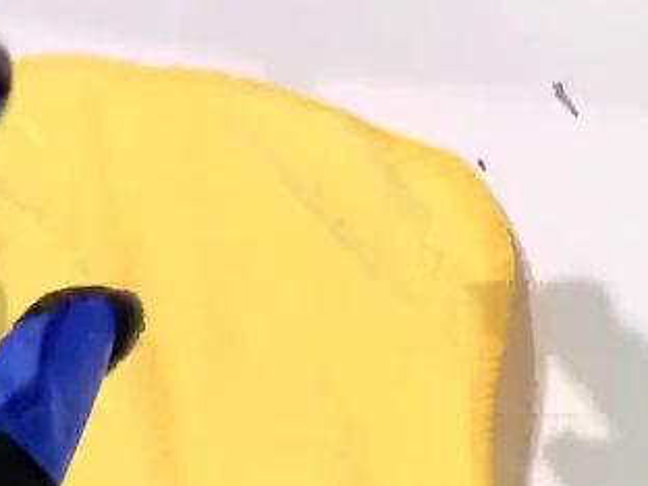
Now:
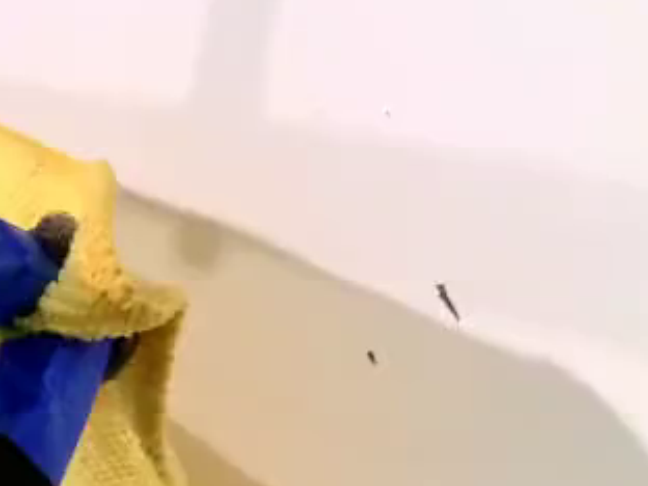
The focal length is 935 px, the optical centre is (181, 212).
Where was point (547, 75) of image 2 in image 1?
out of view
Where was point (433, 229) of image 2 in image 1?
[548, 30]
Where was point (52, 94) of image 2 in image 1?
out of view
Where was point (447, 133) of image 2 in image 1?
out of view
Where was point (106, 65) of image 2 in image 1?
out of view
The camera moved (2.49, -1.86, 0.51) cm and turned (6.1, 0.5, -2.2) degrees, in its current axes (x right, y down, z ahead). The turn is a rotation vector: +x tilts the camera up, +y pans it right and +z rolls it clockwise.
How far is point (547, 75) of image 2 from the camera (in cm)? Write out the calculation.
In image 1: out of view, so can't triangulate
Depth by eye: about 19.4 cm
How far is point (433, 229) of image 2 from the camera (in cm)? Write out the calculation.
In image 1: (548, 30)
Lens distortion: small
Corrected for the turn = (548, 30) rotated by (-6.1, -0.5, 2.2) degrees = (538, 146)
Parallax in x = 538 - 433 = 105 px
Pixels from centre = 538 - 181 = 357 px
Depth = (focal length * move right - pixels from centre * move ahead) / parallax = (935 * 2.49 - 357 * 0.51) / 105 = (2328.15 - 182.07) / 105 = 2146.08 / 105 = 20.4 cm
